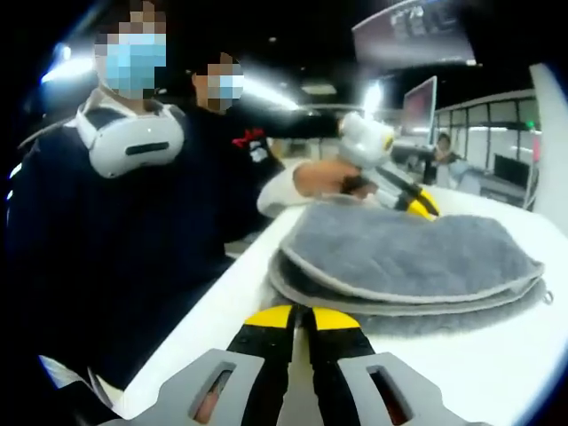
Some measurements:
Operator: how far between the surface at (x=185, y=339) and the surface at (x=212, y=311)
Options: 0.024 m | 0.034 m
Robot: 0.034 m
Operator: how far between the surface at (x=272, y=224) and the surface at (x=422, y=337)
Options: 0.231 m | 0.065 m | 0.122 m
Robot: 0.231 m
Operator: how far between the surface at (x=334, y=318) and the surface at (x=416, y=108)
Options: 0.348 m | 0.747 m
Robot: 0.747 m
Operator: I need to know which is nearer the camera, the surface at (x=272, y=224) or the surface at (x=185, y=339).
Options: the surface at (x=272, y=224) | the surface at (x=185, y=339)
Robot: the surface at (x=185, y=339)
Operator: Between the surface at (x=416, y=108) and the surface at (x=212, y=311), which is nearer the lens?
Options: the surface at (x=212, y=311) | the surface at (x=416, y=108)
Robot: the surface at (x=212, y=311)
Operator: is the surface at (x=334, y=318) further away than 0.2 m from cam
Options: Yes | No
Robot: No
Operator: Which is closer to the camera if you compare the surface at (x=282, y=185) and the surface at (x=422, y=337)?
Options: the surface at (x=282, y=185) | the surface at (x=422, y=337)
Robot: the surface at (x=422, y=337)
